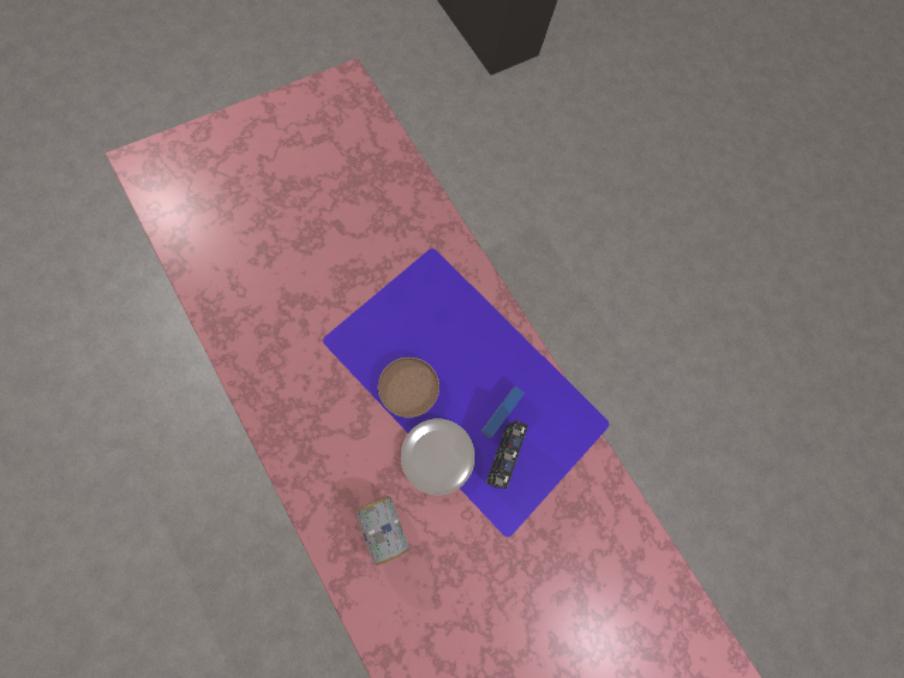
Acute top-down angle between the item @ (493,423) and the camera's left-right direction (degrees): 52°
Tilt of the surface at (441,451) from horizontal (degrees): 0°
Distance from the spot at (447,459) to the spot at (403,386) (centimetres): 18 cm
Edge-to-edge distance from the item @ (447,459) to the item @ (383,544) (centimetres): 5 cm
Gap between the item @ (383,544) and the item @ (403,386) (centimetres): 16 cm
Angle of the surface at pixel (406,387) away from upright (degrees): 90°
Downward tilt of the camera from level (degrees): 73°
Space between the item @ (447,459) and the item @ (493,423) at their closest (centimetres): 3 cm
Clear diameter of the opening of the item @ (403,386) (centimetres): 13 cm
